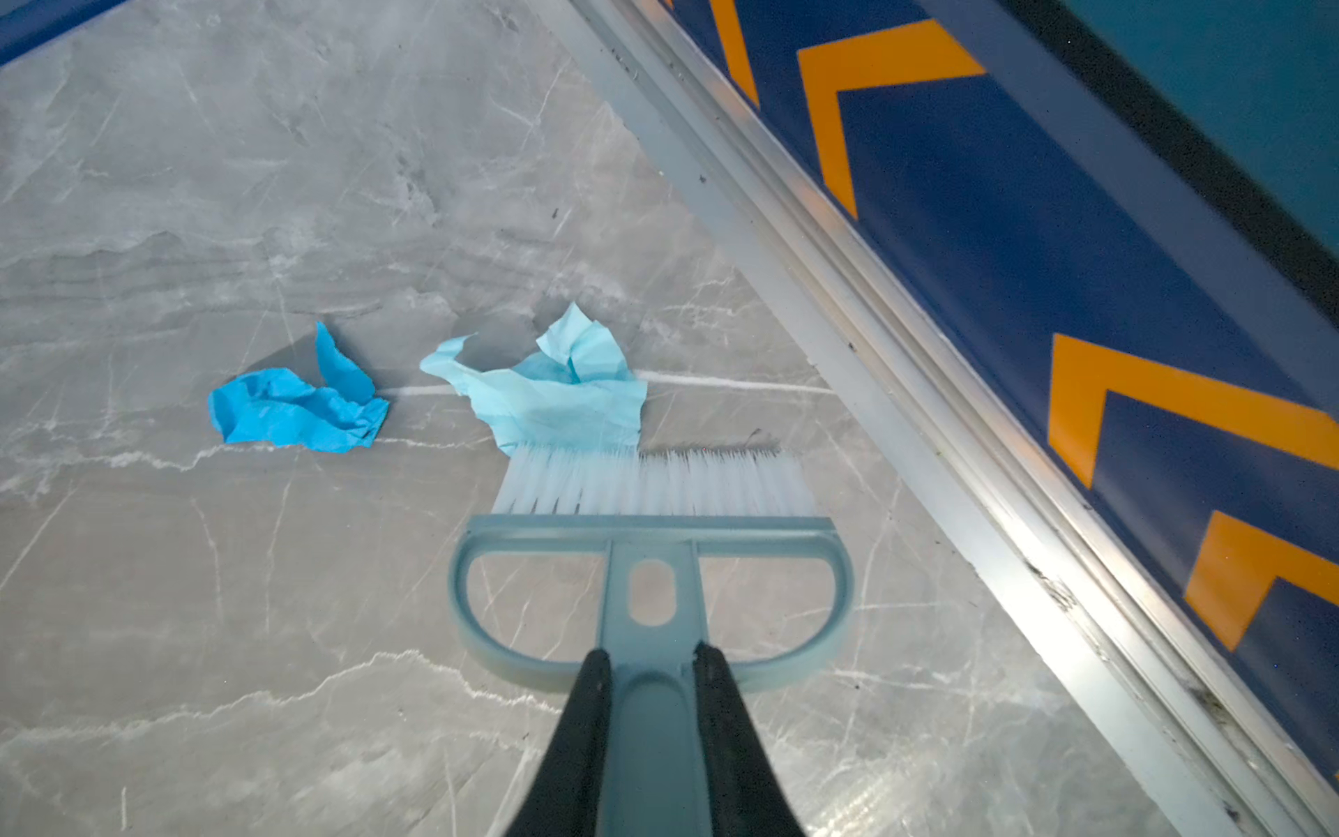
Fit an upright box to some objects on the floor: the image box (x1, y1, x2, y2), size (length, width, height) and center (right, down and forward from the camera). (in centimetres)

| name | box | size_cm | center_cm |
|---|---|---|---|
| blue crumpled paper | [208, 323, 389, 453] | [6.3, 4.5, 2.0] | [-13.7, -0.3, 16.8] |

